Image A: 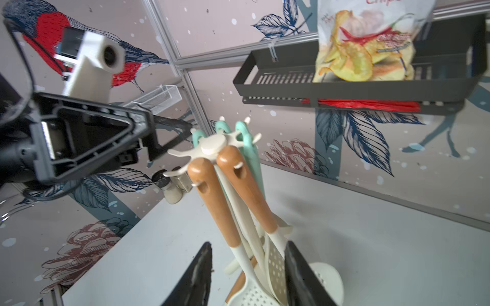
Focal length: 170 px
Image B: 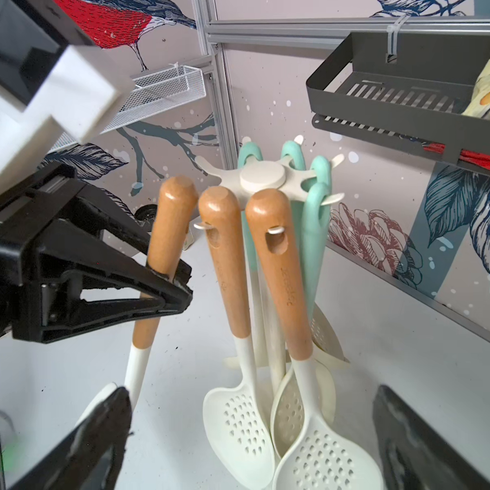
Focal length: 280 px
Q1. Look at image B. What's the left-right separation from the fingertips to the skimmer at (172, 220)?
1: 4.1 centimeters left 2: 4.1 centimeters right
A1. 1

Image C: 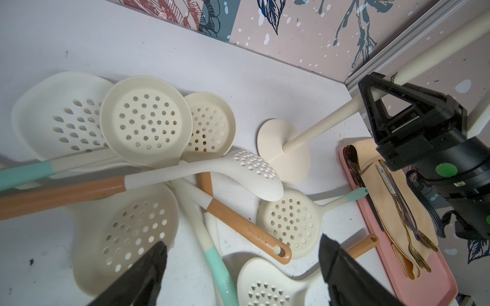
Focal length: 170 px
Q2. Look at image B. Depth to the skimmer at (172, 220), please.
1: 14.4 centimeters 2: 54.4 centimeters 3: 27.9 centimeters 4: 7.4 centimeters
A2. 1

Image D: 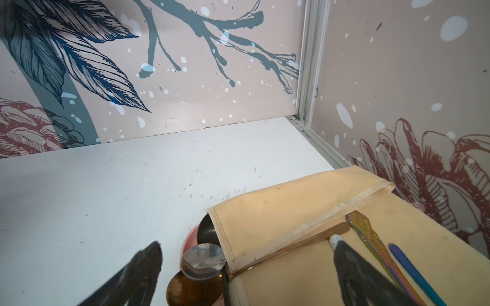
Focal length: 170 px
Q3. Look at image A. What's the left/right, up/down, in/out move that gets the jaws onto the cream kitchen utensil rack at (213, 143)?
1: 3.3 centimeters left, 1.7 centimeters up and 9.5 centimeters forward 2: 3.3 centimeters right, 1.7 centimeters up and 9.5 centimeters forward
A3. 1

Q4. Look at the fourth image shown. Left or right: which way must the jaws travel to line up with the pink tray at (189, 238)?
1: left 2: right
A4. 1

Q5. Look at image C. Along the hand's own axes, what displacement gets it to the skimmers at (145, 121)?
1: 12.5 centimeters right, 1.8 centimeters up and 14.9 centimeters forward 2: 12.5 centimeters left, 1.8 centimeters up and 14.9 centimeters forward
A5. 2

